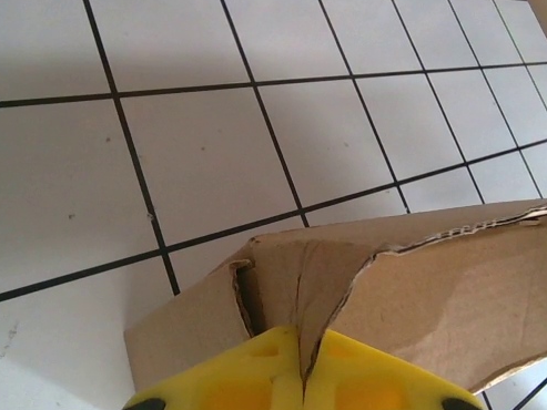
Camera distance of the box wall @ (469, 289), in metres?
0.149
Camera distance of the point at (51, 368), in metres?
0.213
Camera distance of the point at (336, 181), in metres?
0.330
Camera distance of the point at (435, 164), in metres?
0.389
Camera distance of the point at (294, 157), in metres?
0.318
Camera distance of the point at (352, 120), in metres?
0.357
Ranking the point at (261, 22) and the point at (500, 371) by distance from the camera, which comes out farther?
point at (261, 22)
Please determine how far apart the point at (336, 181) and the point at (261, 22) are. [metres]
0.139
